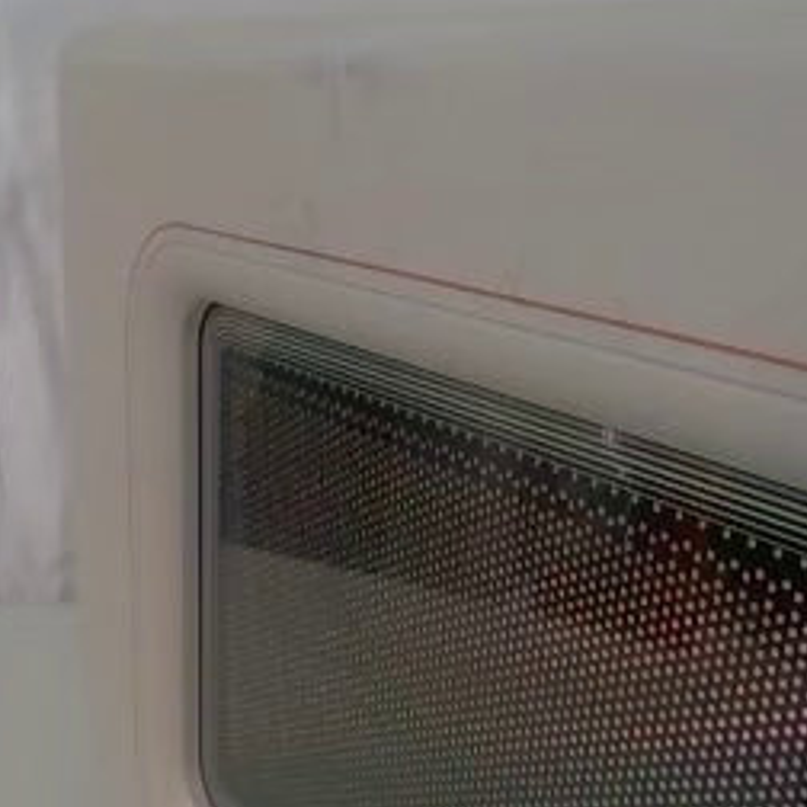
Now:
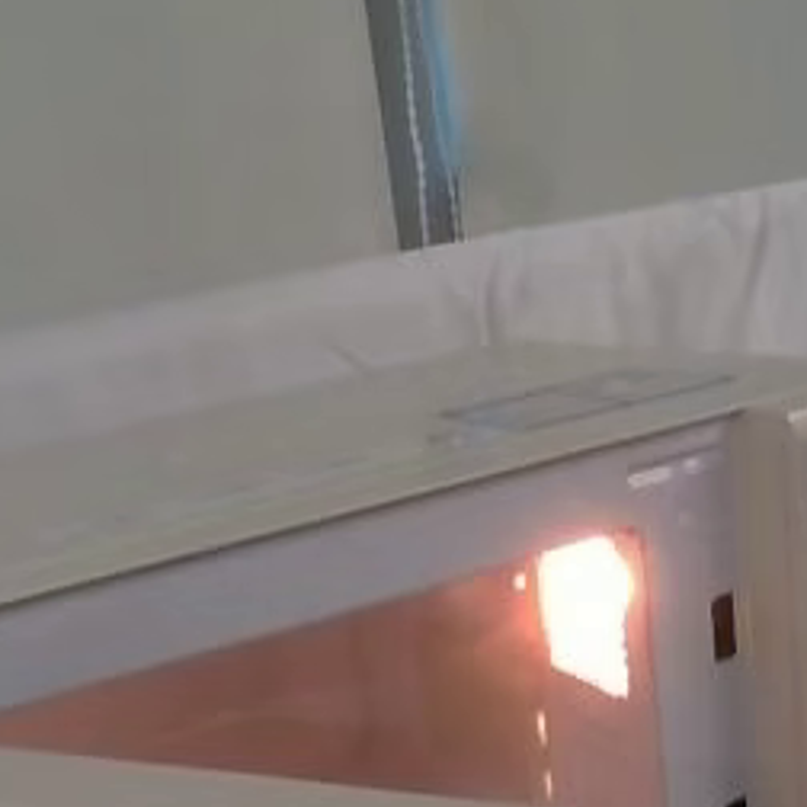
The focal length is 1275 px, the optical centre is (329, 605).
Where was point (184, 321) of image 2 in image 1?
out of view
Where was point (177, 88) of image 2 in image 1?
out of view
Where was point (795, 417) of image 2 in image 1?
out of view
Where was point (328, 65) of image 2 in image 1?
out of view
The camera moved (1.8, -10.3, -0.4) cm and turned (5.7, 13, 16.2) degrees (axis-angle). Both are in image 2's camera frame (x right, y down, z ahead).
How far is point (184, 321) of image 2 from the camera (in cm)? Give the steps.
In image 1: out of view, so can't triangulate
Estimated depth ≈ 67.7 cm
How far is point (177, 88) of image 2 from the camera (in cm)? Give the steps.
In image 1: out of view, so can't triangulate
Estimated depth ≈ 90.3 cm
